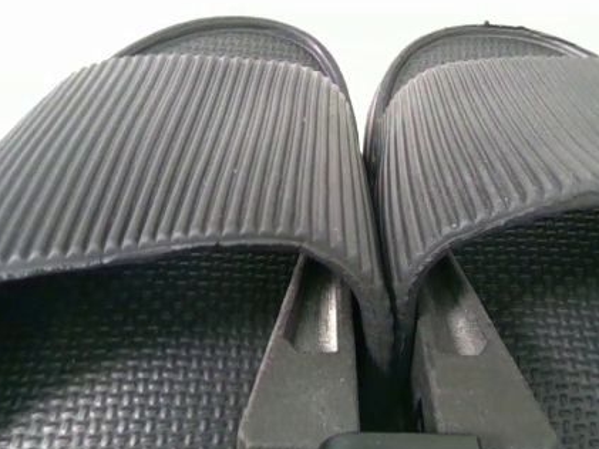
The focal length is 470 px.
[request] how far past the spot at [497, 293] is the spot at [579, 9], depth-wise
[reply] around 25.1cm
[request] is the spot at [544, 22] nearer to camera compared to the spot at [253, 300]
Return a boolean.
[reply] false
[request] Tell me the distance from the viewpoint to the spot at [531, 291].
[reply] around 9.9cm
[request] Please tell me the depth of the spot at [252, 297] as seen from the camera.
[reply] around 10.0cm
